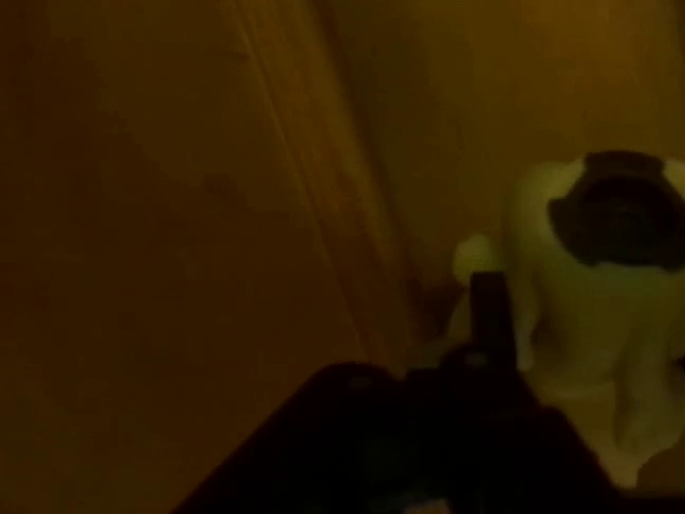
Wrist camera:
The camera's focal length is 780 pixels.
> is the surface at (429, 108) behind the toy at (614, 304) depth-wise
Yep
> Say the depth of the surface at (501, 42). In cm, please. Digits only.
32.7
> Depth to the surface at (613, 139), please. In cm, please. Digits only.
32.4
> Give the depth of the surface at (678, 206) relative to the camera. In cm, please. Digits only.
14.3
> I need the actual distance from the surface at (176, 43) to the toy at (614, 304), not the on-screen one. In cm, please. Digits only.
13.0
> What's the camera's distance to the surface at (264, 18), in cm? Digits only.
19.6
